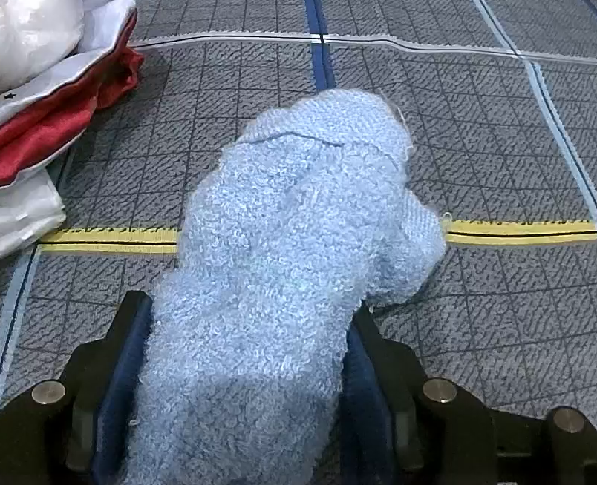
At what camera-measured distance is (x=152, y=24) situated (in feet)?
0.663

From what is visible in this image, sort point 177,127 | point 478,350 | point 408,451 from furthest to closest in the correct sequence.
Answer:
point 177,127, point 478,350, point 408,451

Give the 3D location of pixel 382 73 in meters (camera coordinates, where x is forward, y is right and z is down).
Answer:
(0.184, 0.037, -0.071)

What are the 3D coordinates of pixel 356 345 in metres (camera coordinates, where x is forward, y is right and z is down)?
(0.093, 0.012, 0.021)

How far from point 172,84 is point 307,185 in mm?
108

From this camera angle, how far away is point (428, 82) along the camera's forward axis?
18.2 centimetres

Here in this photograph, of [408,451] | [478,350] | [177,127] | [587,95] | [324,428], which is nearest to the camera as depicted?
[408,451]

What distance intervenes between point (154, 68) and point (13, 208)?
94 millimetres

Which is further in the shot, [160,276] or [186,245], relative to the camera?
[160,276]

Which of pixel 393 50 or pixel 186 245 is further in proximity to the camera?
pixel 393 50

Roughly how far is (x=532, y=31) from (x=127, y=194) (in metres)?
0.227

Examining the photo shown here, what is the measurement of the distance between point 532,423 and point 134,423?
7.8cm

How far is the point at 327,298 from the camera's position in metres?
0.092

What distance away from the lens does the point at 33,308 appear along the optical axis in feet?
0.401

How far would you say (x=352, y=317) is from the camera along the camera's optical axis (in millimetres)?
98

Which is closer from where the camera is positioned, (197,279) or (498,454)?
(498,454)

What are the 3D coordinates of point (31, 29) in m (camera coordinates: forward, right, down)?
(0.118, -0.086, -0.068)

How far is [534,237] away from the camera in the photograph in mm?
142

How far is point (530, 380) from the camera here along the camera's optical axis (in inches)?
4.57

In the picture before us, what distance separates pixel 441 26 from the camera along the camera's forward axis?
0.209 m

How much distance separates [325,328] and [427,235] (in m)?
0.039

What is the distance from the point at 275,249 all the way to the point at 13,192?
0.089 m

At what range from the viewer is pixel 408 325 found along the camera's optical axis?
125 millimetres
